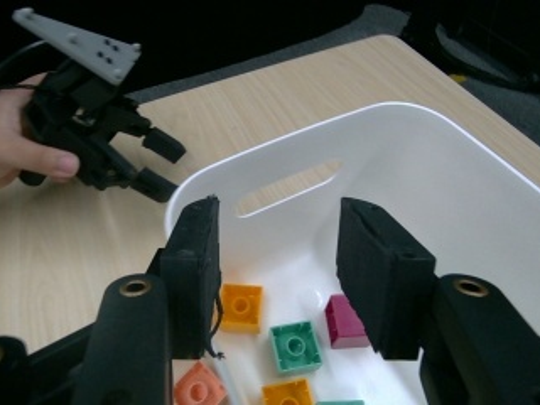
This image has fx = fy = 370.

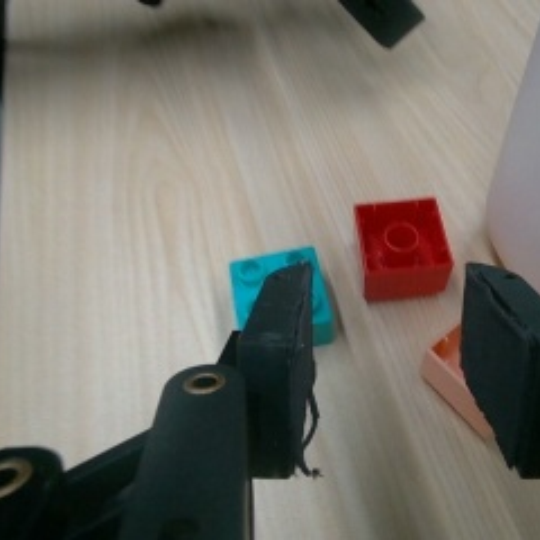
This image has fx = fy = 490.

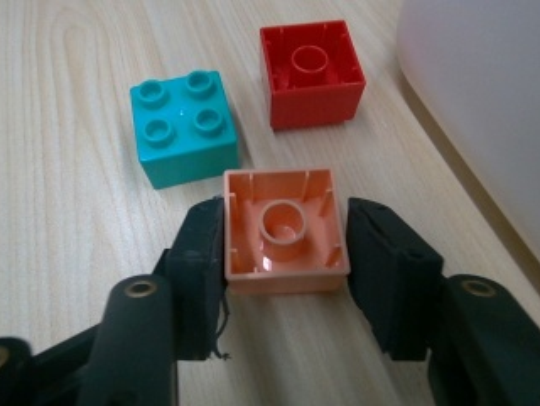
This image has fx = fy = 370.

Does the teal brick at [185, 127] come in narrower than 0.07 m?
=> Yep
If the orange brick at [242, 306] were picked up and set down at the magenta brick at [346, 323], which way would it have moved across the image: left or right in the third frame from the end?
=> Right
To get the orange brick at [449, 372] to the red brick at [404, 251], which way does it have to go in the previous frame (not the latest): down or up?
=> Up
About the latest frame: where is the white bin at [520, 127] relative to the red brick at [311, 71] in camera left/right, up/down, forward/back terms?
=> Right 0.050 m; down 0.025 m; back 0.029 m
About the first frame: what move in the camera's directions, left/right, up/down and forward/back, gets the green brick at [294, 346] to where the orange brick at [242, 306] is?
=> Left 0.039 m; up 0.026 m; forward 0.014 m
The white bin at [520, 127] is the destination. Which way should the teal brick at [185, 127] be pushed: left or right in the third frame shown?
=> Right
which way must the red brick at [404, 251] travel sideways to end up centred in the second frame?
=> Left
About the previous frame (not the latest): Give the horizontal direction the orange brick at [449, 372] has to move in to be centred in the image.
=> Left
